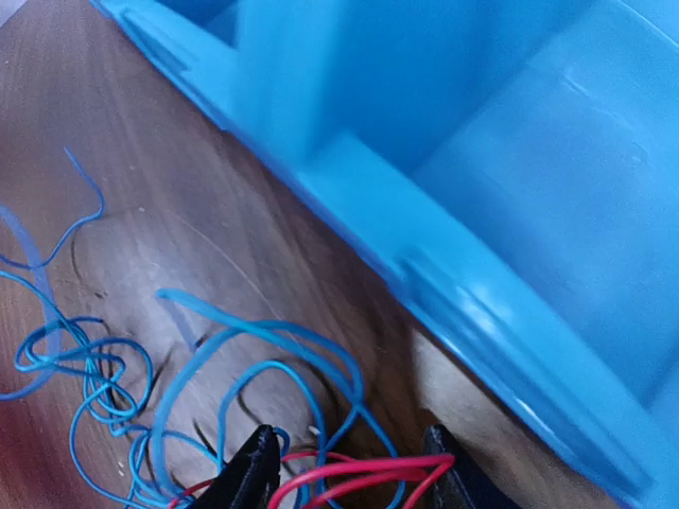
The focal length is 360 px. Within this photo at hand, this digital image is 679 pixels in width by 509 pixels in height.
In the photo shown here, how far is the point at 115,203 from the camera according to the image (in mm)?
146

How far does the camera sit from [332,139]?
7.1cm

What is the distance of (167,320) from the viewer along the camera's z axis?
0.417 feet

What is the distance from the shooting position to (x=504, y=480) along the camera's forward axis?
3.79 inches

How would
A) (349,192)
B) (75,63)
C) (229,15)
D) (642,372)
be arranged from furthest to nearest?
(75,63)
(229,15)
(642,372)
(349,192)

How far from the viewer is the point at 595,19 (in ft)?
0.438

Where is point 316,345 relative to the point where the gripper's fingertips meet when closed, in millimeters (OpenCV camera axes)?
(-11, -24, 26)

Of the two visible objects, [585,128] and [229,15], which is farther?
[229,15]

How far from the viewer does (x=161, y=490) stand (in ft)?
0.359

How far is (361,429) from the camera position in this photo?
4.27 inches

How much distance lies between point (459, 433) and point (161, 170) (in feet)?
0.524

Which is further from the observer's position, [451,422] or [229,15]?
[229,15]

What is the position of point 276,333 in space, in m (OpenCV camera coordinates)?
(-0.023, 0.028, 0.120)

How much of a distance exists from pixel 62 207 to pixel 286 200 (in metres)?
0.133

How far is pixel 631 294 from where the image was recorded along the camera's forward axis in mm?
103

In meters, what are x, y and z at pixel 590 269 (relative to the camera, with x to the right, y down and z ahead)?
(0.088, 0.006, 0.108)

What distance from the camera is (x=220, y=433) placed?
0.114 meters

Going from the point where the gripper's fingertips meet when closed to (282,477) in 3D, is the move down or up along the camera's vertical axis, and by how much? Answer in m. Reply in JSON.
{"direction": "down", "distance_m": 0.023}

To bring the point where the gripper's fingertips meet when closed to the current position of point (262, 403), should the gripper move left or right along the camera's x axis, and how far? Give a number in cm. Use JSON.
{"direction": "left", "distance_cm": 3.0}

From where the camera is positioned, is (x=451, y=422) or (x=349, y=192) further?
(x=451, y=422)

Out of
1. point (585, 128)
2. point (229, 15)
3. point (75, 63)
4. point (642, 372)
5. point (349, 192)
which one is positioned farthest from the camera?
point (75, 63)

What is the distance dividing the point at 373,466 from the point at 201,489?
0.258ft

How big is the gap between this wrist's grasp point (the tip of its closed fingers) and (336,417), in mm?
19

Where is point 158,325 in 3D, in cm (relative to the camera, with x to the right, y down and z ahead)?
(-7.3, 2.9, 12.7)

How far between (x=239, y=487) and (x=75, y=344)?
123 millimetres

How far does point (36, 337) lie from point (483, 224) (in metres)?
0.210
